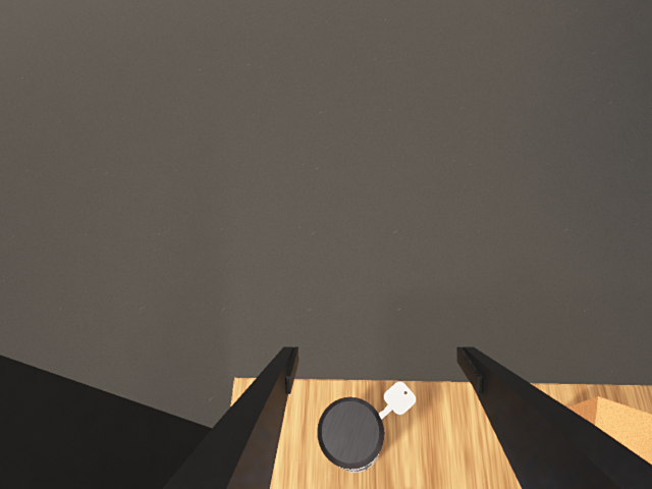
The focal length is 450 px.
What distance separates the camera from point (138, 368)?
57.30 inches

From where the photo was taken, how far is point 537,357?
1.37m

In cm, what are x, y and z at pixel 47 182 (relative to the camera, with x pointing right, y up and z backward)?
(-115.5, 25.5, -185.5)

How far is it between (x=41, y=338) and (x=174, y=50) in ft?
4.74

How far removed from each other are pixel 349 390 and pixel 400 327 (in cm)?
98.3

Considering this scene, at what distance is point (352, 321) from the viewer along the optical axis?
147.0 centimetres

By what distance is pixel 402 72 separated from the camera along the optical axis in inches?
78.11

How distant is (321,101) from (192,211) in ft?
2.40

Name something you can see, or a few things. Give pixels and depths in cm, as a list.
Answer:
- key (397, 399): 48.2 cm
- can (350, 434): 34.9 cm

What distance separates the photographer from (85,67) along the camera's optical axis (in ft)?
7.14

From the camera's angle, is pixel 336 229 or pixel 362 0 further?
pixel 362 0

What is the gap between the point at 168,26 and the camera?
7.455 feet

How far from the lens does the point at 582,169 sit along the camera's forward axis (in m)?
1.67

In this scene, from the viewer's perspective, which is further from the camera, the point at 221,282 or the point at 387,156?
the point at 387,156

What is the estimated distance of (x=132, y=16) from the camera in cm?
233.7

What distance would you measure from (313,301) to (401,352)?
0.34 metres

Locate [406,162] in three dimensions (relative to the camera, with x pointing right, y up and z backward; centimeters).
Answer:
(31.7, 32.1, -175.3)

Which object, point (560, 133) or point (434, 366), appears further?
point (560, 133)
